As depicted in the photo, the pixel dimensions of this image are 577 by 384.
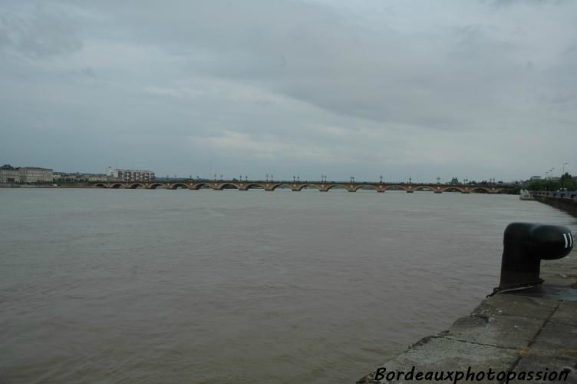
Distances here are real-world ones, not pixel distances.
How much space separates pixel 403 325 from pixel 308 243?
11845mm

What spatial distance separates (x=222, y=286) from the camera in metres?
10.9

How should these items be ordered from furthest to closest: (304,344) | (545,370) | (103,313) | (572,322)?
(103,313) → (304,344) → (572,322) → (545,370)

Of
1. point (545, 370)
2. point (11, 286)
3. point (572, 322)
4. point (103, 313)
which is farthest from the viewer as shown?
point (11, 286)

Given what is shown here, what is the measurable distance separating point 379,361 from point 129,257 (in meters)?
11.7

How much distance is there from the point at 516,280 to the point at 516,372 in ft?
10.8

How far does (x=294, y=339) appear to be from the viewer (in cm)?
714

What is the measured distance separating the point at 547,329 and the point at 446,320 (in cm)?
357

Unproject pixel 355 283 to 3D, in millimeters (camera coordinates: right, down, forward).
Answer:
(1683, 2279, 11227)

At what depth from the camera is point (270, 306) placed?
9.05 m

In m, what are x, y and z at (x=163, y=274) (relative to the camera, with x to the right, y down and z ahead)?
(-3.49, 2.31, 12.54)

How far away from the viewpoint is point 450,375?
3.55 metres

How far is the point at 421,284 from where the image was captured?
36.2 feet

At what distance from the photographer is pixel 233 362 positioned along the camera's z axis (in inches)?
246

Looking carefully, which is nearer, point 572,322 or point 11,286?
point 572,322

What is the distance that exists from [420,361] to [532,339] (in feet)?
4.12

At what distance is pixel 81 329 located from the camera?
7.64m

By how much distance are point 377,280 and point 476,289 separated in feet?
7.70

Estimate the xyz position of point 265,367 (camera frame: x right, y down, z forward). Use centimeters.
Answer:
(-32, 238, 607)

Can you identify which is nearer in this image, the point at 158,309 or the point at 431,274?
the point at 158,309

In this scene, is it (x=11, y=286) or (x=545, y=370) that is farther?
(x=11, y=286)

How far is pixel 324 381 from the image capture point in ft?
18.4

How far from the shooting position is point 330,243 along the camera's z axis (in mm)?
19828
